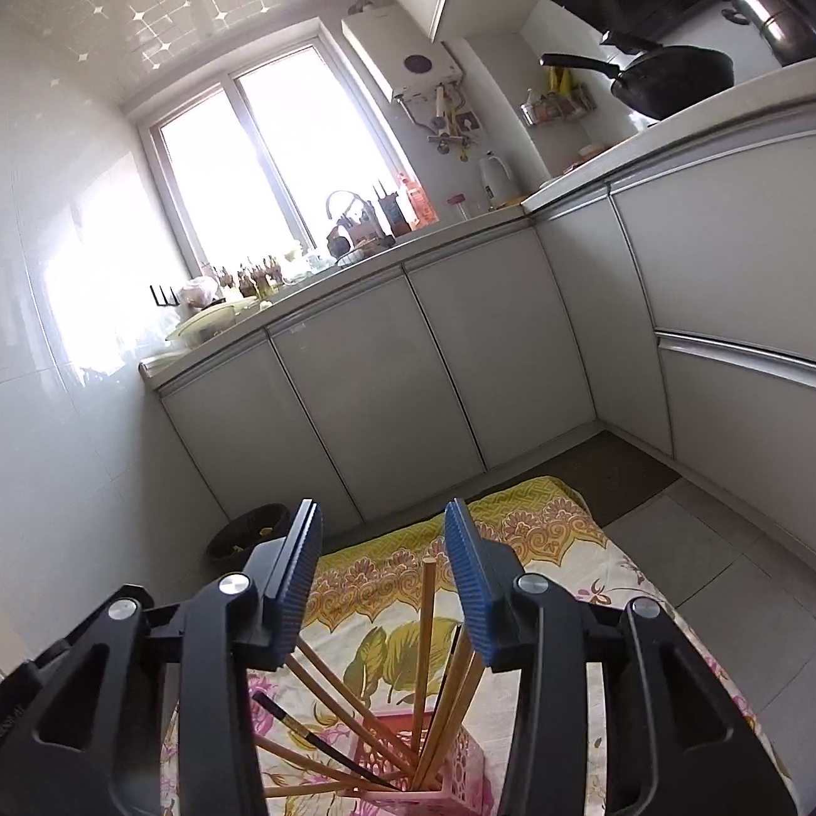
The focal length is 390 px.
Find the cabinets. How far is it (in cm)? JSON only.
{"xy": [392, 377], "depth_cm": 106.1}
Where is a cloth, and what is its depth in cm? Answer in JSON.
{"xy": [548, 528], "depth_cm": 46.9}
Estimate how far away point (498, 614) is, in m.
0.069
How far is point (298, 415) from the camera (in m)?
1.077
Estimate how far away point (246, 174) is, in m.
1.491
